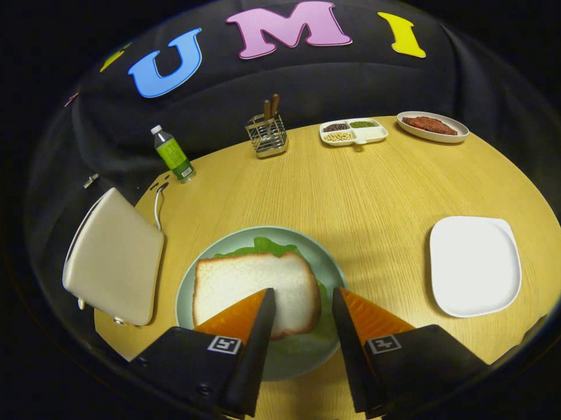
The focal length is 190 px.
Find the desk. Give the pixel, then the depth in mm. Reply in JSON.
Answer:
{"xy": [361, 192], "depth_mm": 267}

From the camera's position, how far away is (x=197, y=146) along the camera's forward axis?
0.625 m

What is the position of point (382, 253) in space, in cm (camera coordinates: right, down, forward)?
(11.3, 5.6, 18.8)

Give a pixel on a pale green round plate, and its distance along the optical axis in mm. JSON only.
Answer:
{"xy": [188, 292], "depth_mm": 191}

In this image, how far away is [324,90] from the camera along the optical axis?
0.462 m

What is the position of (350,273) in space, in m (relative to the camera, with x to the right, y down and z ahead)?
(0.073, 0.078, 0.185)

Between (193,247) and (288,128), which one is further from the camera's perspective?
(288,128)

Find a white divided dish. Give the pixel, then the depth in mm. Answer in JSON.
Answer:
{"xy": [353, 132], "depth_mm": 369}

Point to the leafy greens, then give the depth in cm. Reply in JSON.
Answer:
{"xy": [265, 247], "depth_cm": 21.9}

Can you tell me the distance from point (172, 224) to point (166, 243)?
0.057m

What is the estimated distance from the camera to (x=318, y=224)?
0.819 ft

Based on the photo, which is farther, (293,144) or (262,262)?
(293,144)

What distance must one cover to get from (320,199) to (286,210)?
5.4 centimetres

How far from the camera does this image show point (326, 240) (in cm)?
22.7

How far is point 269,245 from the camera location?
22.0 cm

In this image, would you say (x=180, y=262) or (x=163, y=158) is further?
(x=163, y=158)

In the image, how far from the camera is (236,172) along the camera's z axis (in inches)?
17.13

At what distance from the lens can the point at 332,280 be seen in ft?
0.539

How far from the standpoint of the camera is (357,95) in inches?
18.07

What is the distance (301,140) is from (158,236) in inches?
16.08

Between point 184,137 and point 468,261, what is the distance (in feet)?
2.694
